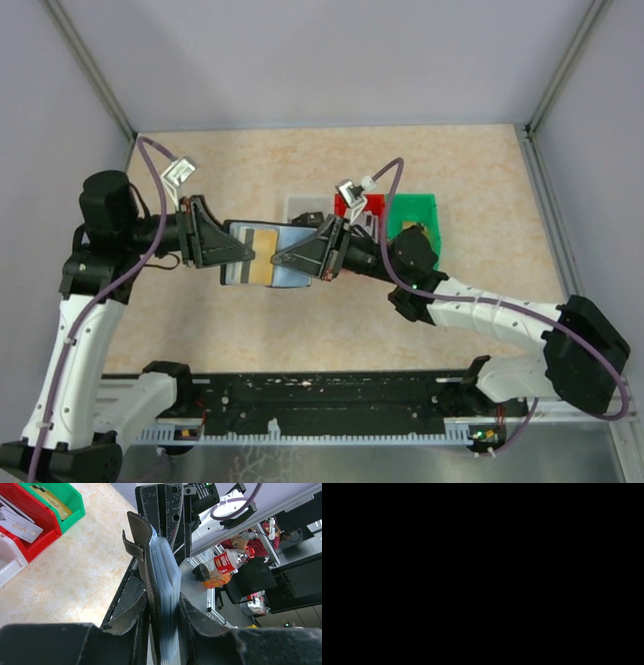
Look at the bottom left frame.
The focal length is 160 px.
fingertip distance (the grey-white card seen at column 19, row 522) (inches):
17.1
